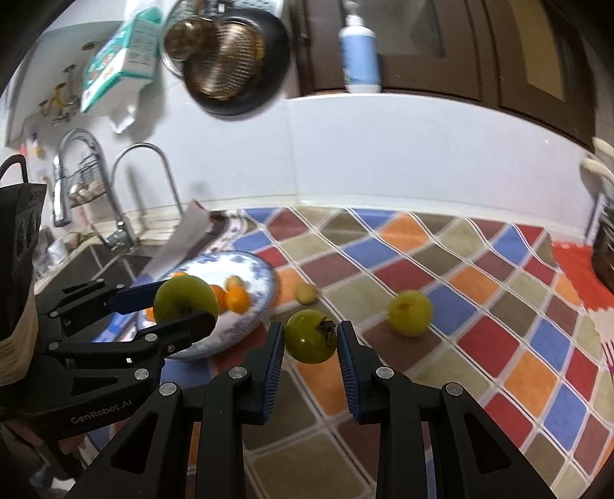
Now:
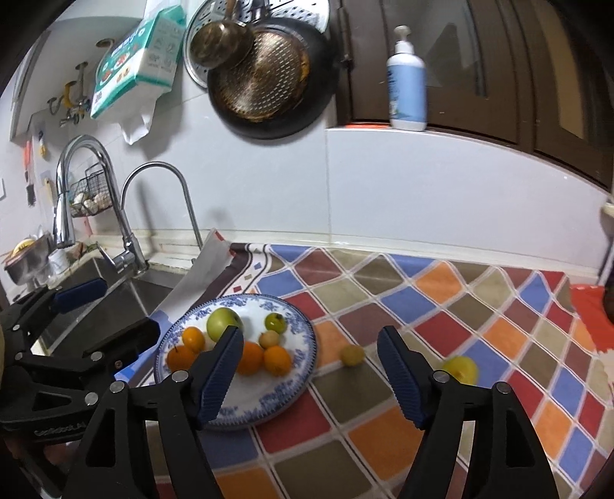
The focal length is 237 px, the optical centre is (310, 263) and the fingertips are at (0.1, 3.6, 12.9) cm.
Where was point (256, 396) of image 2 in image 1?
[217, 332]
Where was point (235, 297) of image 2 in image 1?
[210, 255]
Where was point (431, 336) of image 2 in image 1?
[390, 280]
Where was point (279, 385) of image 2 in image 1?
[237, 321]
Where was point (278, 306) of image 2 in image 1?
[245, 258]
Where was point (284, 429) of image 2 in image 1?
[238, 360]
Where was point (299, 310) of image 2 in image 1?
[264, 260]
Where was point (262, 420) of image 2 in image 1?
[218, 350]
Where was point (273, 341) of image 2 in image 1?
[235, 284]
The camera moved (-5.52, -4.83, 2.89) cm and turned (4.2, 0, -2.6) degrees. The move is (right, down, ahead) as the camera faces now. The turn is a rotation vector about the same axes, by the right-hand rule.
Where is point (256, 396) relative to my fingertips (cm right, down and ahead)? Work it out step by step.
In image 1: (217, 332)
Lens distortion: too large to triangulate
Estimated depth ≈ 22.0 cm
Right of the camera ≈ -5.7 cm
Down from the camera ≈ 14.1 cm
From the fingertips = (right, down, depth) - fingertips = (-5.7, 14.1, 22.0) - (0.1, 3.6, 12.9) = (-5.8, 10.5, 9.1) cm
Between the fingers? no
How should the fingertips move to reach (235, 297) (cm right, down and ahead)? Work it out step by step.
In image 1: (210, 255)
Lens distortion: too large to triangulate
Estimated depth ≈ 36.4 cm
Right of the camera ≈ -11.9 cm
Down from the camera ≈ 5.4 cm
From the fingertips = (right, down, depth) - fingertips = (-11.9, 5.4, 36.4) - (0.1, 3.6, 12.9) = (-12.0, 1.8, 23.5) cm
Between the fingers? no
